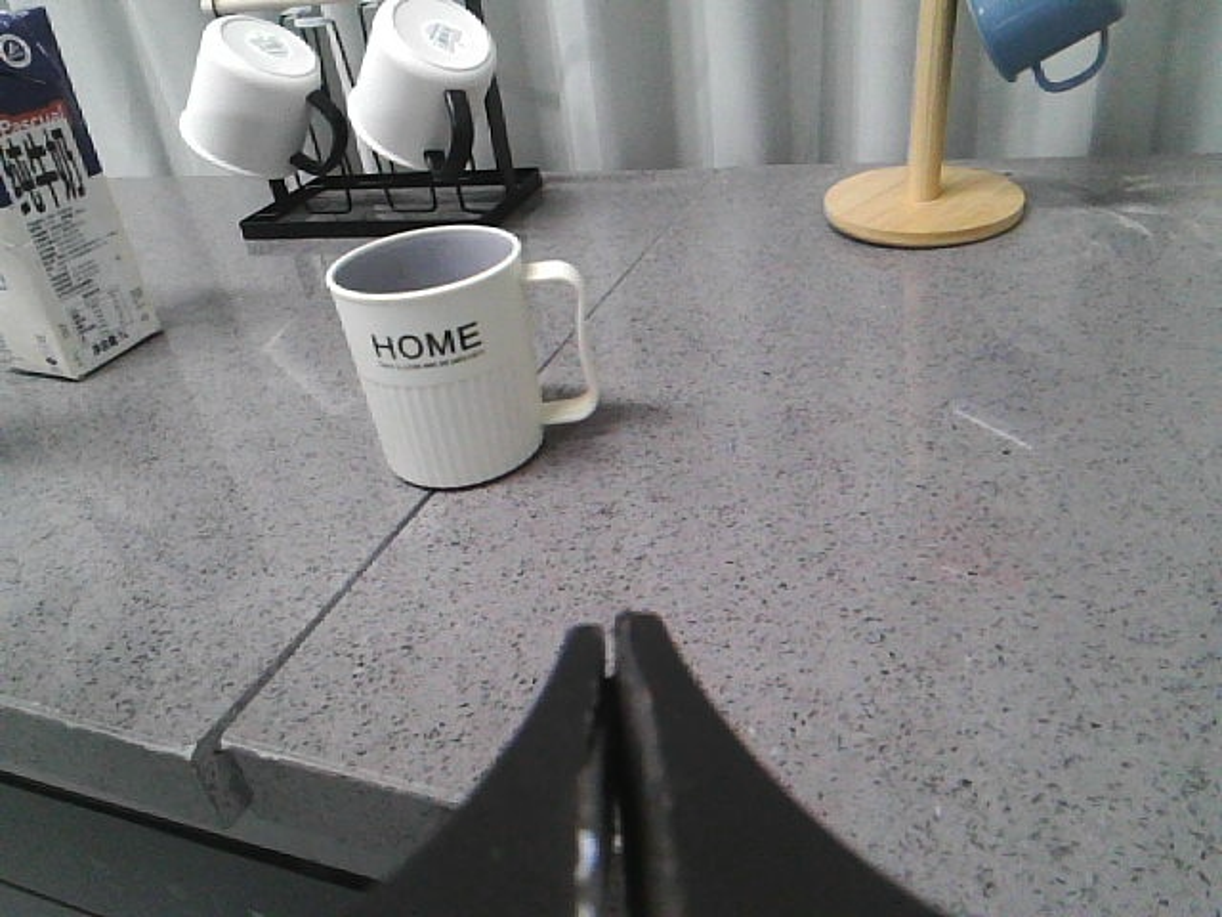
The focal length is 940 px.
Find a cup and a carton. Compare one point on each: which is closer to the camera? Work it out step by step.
Cup: pixel (447, 356), depth: about 38.6 cm
Carton: pixel (67, 211), depth: about 54.8 cm
Comparison: 38.6 < 54.8
Closer: cup
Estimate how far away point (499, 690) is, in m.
0.32
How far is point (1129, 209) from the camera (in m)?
0.61
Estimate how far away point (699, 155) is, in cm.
80.0
